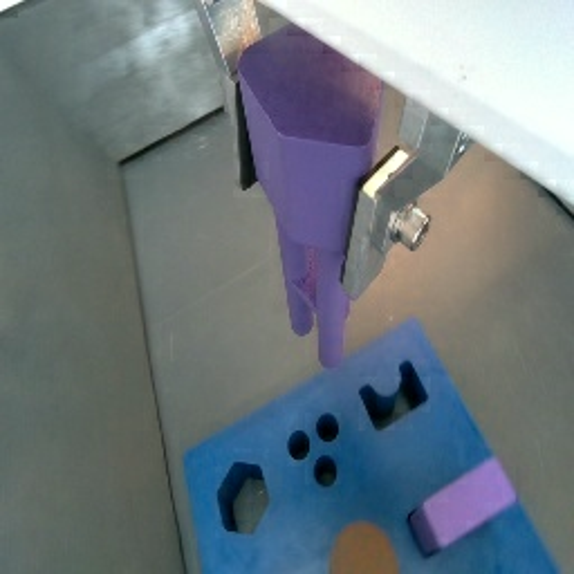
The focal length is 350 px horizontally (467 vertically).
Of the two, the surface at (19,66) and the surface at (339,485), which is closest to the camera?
the surface at (339,485)
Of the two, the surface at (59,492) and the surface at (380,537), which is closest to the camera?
the surface at (380,537)
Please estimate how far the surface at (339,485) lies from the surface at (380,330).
approximately 14.6 centimeters
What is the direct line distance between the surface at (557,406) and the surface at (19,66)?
approximately 74.5 centimeters
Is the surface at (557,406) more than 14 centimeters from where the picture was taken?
yes
